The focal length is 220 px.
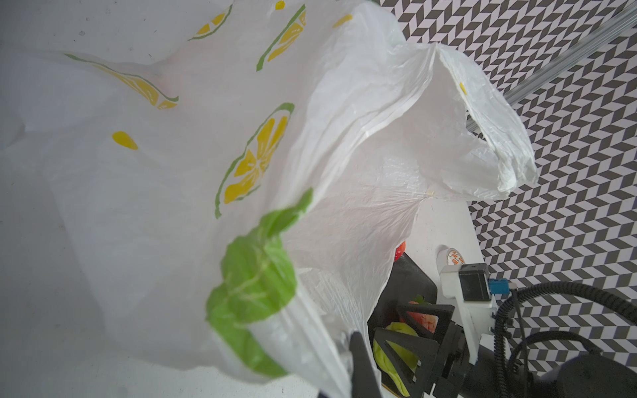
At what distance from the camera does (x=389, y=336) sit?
0.280 meters

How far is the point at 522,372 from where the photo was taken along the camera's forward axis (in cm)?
21.7

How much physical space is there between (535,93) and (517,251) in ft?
1.392

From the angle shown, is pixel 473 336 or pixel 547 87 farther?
pixel 547 87

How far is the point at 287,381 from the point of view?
0.260m

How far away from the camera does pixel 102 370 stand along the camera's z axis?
180 millimetres

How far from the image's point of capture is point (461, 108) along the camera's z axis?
0.484ft

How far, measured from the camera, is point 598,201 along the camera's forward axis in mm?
507

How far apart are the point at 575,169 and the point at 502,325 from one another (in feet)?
1.868

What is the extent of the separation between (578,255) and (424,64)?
67.9cm

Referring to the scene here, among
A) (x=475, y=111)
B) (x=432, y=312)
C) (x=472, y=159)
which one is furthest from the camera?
(x=432, y=312)

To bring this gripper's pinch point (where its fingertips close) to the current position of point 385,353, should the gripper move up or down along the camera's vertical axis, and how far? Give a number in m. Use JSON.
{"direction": "down", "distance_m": 0.113}

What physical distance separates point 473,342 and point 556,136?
25.33 inches

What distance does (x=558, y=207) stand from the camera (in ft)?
1.842

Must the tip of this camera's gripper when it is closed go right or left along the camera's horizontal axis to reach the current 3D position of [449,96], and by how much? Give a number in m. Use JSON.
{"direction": "right", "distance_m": 0.077}

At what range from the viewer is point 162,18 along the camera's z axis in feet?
1.034

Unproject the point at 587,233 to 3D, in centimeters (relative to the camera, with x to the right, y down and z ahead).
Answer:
(58.3, 4.7, 51.3)

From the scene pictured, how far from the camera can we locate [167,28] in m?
0.314

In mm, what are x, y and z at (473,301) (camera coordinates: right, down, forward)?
(143, 87, 231)

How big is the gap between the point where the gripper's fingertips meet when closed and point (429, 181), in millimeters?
192

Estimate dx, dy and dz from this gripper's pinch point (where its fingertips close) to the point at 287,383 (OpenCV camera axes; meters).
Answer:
(-0.055, 0.137, 0.165)

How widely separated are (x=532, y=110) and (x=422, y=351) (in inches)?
28.73

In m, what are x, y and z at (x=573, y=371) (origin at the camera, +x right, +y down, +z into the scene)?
(0.189, 0.118, 0.174)

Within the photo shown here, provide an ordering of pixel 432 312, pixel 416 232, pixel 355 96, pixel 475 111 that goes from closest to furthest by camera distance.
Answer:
pixel 355 96 < pixel 475 111 < pixel 432 312 < pixel 416 232

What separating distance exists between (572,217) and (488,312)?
527mm

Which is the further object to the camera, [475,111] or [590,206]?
[590,206]

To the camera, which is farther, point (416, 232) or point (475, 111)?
point (416, 232)
